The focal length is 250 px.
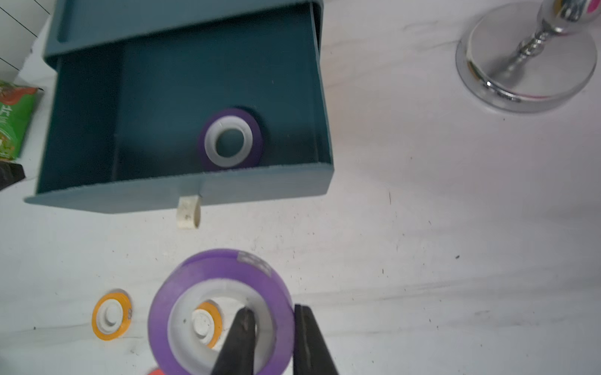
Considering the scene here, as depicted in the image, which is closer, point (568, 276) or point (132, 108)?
point (132, 108)

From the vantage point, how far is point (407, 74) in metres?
0.380

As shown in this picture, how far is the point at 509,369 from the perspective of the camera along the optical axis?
290 mm

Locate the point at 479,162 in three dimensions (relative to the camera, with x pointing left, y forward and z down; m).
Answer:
(-0.225, 0.344, -0.030)

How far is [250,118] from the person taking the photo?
0.188 m

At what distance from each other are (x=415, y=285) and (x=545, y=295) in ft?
0.432

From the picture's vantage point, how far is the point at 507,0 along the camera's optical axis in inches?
15.76

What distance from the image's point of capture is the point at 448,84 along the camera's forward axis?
14.66 inches

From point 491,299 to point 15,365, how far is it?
604 mm

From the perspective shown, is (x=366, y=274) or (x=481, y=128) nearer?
(x=366, y=274)

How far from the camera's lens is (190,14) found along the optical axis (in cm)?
14.9

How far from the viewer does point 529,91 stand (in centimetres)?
34.0

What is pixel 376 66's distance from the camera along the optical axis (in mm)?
386

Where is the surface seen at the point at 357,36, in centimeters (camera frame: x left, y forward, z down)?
(-8.8, 40.1, -22.4)

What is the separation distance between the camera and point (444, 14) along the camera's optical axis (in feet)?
1.314

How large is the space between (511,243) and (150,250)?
45.6 centimetres

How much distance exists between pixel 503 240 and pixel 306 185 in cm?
29.0

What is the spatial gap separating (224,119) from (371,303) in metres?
0.257

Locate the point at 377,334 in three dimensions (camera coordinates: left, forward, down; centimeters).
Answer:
(-8.6, 30.2, 15.6)

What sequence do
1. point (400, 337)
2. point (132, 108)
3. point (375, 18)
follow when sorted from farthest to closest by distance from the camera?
1. point (375, 18)
2. point (400, 337)
3. point (132, 108)

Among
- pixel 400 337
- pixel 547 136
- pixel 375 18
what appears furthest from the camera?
pixel 375 18

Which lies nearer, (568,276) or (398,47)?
(568,276)

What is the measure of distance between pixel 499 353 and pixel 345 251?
0.590ft
